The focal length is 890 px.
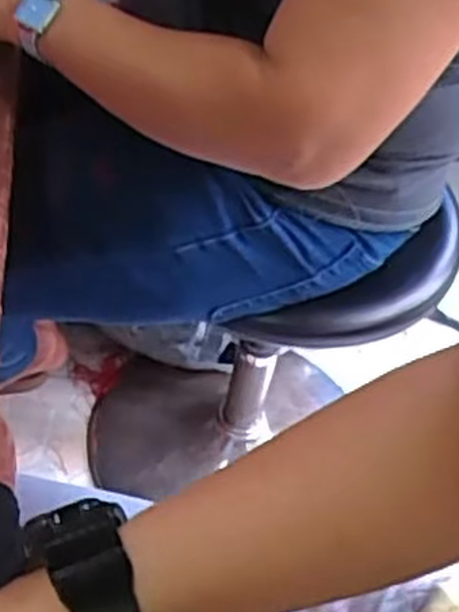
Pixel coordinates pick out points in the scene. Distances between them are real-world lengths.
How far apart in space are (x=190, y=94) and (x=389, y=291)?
323 millimetres

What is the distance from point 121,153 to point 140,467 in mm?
565

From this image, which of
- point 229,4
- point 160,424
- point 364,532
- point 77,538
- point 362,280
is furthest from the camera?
point 160,424

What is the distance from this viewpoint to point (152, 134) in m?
0.604

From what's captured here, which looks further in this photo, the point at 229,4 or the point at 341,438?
the point at 229,4

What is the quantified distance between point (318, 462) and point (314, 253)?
0.396 metres

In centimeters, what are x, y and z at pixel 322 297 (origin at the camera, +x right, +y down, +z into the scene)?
(8.0, -0.9, 79.3)

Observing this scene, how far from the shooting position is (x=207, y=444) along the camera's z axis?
1.166 m

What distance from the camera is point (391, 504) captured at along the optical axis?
358 millimetres

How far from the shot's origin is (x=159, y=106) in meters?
0.584

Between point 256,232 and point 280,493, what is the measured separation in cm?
38.9

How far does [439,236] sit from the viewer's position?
0.835 m

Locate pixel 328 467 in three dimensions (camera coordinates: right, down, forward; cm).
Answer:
(3.7, 6.2, 35.4)

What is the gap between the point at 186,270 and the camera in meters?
0.721

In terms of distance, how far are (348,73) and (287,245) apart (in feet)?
0.732

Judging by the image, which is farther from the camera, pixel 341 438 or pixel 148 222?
pixel 148 222

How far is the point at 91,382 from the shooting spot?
1.254 m

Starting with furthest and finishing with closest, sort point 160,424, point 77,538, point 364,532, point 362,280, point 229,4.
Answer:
point 160,424 > point 362,280 > point 229,4 > point 364,532 > point 77,538

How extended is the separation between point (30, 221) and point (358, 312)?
299mm

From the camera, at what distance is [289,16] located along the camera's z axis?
528mm

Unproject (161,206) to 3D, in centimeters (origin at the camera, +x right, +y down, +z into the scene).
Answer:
(-5.4, -8.0, 70.7)

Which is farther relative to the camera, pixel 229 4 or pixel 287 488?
pixel 229 4

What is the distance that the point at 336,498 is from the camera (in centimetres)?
35.1
